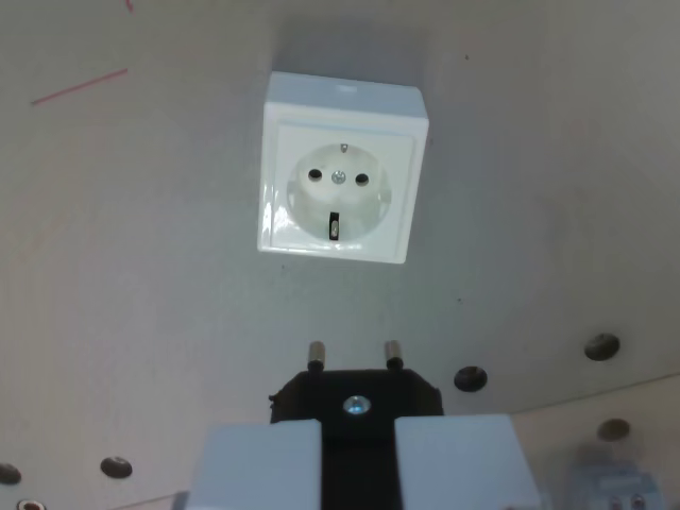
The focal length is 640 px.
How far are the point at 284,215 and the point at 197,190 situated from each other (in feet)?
0.223

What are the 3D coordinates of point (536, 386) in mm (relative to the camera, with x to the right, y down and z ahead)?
(106, 69, 356)

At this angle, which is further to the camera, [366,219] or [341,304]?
[341,304]

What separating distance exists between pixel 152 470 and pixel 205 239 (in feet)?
0.524

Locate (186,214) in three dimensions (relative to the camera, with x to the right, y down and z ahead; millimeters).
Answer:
(-74, -22, 303)

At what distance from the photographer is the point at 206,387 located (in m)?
0.354

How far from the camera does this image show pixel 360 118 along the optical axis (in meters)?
0.232

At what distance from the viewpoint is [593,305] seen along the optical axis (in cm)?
33.1

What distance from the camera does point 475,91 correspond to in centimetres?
27.7

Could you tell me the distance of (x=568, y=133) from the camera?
0.940 ft

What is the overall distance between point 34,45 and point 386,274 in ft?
0.606

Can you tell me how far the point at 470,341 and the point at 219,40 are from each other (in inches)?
7.59

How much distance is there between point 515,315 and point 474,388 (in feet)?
0.168

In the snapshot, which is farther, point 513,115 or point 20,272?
point 20,272

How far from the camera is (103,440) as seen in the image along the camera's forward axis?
371 millimetres

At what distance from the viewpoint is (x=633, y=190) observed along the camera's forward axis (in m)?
0.301

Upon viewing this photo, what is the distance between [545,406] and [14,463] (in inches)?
12.15

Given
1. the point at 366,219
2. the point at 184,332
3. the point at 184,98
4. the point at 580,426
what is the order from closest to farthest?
the point at 366,219, the point at 184,98, the point at 184,332, the point at 580,426

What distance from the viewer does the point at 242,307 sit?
329mm

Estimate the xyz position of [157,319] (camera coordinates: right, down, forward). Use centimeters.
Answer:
(-9.6, 3.0, 33.2)

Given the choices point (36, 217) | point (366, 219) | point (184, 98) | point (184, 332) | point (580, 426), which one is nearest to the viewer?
point (366, 219)

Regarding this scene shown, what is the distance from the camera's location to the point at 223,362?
0.346 meters

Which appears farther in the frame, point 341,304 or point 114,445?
point 114,445
